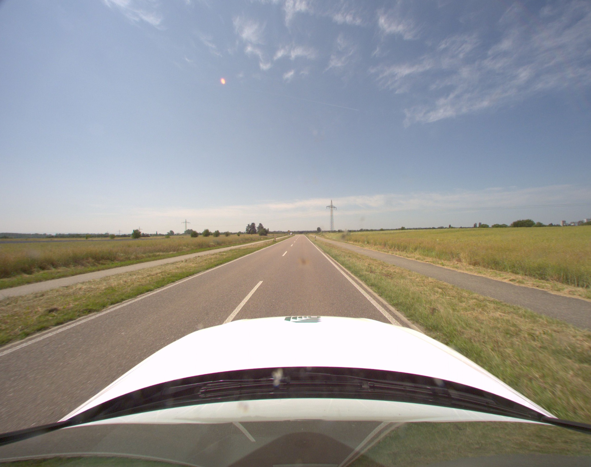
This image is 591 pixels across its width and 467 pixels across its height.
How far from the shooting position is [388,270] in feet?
28.6

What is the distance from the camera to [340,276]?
25.6 ft

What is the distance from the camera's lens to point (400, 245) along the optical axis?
21193 mm

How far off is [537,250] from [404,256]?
6950mm

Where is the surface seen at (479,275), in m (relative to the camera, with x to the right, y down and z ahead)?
(7.31, 1.74, 8.99)

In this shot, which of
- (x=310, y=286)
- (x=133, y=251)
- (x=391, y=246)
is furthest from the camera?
(x=391, y=246)

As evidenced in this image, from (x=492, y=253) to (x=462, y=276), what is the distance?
3.87 m

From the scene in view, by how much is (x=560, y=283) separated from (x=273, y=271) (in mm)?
9733

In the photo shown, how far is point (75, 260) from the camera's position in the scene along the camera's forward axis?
1305 cm

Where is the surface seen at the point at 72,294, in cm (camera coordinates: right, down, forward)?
(-685, 184, 666)

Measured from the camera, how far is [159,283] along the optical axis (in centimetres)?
705

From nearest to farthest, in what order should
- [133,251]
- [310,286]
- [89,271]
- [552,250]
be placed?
1. [310,286]
2. [552,250]
3. [89,271]
4. [133,251]

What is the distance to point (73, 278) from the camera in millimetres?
9743

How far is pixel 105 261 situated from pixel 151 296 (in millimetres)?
12830

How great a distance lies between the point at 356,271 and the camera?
8.35 metres

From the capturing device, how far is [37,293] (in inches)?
269

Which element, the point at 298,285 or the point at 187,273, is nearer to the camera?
the point at 298,285

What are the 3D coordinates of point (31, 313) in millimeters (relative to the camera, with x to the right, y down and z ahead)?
(-5546, 1666, 4567)

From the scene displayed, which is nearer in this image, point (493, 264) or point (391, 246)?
point (493, 264)

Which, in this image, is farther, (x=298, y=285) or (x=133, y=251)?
(x=133, y=251)

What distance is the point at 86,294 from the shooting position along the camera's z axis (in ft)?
20.9

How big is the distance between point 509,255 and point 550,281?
254 centimetres

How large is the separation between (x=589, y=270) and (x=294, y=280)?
9.51m
